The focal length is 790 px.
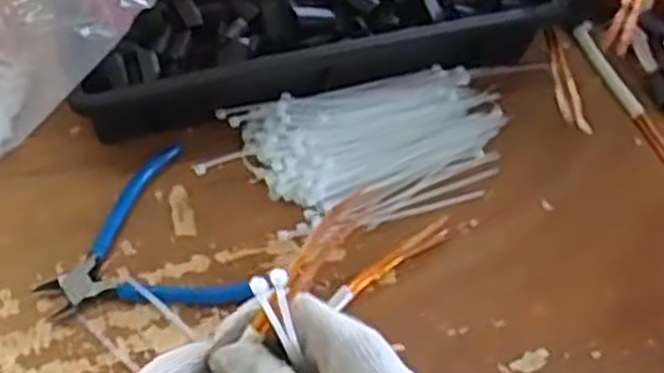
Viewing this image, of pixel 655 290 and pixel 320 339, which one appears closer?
pixel 320 339

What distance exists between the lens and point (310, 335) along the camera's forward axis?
1.241 ft

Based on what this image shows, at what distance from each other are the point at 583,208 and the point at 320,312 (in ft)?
0.884

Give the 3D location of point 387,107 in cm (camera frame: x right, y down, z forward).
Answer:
(3.8, -5.8, 58.2)

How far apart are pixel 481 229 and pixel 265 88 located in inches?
6.91

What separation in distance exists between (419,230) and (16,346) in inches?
10.74

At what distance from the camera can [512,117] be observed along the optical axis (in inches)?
23.92

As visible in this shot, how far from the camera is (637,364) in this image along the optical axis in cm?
51.9

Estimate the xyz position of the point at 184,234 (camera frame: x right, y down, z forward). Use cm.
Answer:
(-10.0, 3.2, 53.1)

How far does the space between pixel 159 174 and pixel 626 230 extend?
1.044 feet

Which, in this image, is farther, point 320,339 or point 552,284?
point 552,284

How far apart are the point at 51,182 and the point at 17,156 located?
3.4 cm

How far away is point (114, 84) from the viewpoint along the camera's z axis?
0.523 metres

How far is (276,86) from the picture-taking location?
571 mm

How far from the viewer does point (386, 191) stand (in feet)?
1.845

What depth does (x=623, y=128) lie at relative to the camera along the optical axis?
2.049ft

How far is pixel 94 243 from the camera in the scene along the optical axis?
1.689 ft

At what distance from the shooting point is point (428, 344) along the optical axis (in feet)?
1.666

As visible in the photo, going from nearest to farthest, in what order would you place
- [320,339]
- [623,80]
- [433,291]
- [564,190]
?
[320,339] < [433,291] < [564,190] < [623,80]

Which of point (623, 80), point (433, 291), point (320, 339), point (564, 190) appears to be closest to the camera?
point (320, 339)

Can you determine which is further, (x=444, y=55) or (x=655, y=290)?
(x=444, y=55)

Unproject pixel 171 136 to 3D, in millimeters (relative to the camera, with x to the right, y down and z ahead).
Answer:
(-117, -36, 566)

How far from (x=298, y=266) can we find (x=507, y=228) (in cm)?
22.5
